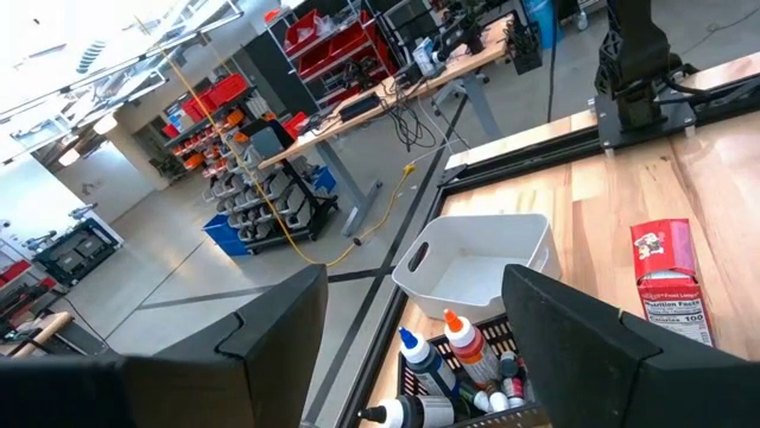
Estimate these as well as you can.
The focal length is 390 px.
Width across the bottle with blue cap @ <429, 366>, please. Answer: 3.2 cm
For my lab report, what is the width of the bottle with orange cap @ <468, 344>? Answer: 3.3 cm
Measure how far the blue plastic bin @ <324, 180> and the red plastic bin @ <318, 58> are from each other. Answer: 196.3 cm
